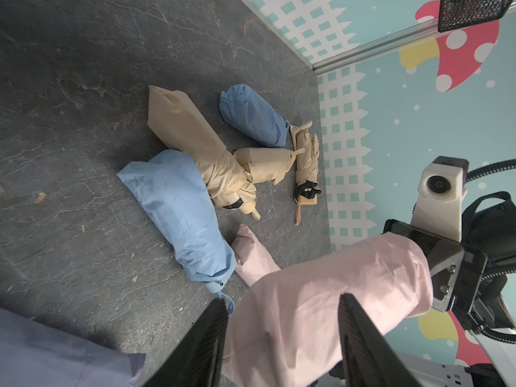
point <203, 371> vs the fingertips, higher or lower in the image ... Lower.
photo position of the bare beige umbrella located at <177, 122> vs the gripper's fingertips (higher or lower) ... Higher.
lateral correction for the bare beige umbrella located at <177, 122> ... Left: 4.4 in.
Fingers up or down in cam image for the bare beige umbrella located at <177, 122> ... Up.
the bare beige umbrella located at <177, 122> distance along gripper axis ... 7.2 in.
